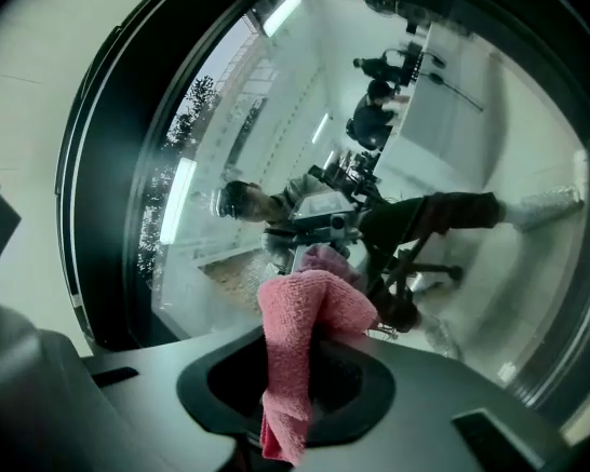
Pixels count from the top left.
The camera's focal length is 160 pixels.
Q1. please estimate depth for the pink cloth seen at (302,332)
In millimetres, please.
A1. Estimated at 62 millimetres.

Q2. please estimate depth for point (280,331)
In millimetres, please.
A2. Estimated at 62 millimetres.

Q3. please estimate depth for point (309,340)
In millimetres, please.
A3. Estimated at 63 millimetres.

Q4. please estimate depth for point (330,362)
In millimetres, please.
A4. Estimated at 53 millimetres.

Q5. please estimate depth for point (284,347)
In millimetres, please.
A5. Estimated at 60 millimetres.

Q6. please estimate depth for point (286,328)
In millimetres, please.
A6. Estimated at 62 millimetres.

